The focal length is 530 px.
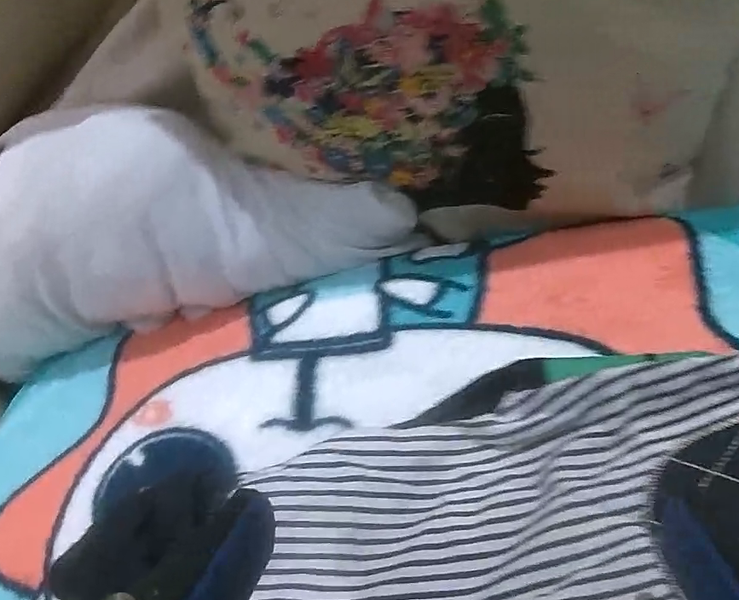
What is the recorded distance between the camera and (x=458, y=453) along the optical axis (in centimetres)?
20.4

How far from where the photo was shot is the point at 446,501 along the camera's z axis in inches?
7.50

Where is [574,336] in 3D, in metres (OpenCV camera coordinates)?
(0.104, 0.018, 0.252)

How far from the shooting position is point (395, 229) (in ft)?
1.15

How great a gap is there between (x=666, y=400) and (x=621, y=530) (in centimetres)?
5.8

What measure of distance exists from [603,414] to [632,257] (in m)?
0.14

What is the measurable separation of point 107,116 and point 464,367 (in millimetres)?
299

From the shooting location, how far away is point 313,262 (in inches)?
14.28

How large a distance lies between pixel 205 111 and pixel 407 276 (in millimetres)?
192

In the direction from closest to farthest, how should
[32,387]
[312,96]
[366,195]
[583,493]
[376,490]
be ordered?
[583,493] < [376,490] < [312,96] < [366,195] < [32,387]

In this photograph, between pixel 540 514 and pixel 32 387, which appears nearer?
pixel 540 514

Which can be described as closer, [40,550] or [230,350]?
[40,550]

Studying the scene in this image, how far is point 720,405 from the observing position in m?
0.17

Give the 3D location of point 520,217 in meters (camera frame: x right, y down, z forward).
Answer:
(0.095, -0.054, 0.325)

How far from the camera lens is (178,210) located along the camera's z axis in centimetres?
32.6

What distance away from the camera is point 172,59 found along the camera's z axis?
357mm

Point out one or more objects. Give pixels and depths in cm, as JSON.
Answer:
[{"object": "grey plush toy", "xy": [131, 234], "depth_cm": 32.6}]

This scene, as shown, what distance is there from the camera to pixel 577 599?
0.14 metres
